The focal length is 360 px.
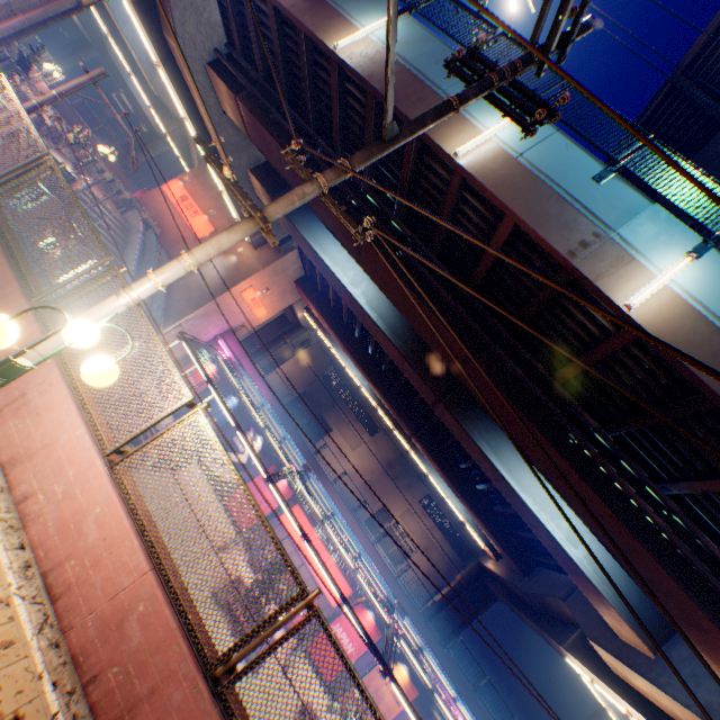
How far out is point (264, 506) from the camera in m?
25.5

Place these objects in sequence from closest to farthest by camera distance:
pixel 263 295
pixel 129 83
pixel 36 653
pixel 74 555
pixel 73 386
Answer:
pixel 36 653
pixel 74 555
pixel 73 386
pixel 263 295
pixel 129 83

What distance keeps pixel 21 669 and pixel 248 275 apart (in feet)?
85.6

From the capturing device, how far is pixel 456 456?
25.6m

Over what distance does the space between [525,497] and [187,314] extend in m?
24.1

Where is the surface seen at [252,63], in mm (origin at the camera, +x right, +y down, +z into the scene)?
(-4495, -12403, 15062)

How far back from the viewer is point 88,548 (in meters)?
3.87

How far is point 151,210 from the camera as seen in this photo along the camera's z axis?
29.3 metres

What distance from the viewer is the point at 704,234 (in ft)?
61.3

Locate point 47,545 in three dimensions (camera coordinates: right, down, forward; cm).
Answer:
(-338, 200, 390)

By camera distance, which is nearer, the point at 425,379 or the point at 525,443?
the point at 525,443

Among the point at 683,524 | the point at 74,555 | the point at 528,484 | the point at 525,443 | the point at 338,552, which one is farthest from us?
the point at 338,552

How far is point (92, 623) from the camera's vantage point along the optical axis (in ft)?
11.9

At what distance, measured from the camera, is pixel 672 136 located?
57.6ft

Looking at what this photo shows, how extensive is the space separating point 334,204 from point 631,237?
676cm

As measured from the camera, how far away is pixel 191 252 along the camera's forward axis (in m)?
4.24

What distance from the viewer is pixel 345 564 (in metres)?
24.2

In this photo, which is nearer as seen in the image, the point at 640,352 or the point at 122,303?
the point at 122,303

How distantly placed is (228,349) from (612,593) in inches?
1080

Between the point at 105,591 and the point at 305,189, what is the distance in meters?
4.99

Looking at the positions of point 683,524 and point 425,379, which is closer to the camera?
point 683,524

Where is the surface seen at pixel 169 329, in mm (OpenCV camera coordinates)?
(-13689, -2221, 25844)

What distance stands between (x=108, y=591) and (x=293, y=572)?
1.93 metres
